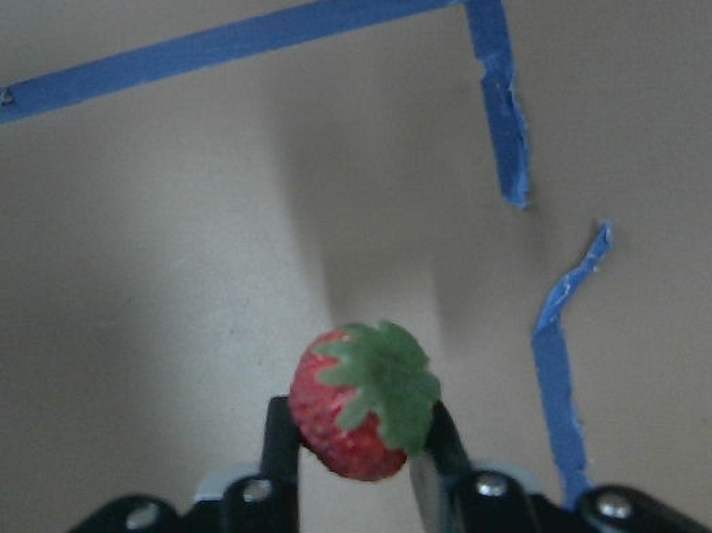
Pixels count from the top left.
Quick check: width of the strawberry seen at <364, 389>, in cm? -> Looks like 3.1 centimeters.
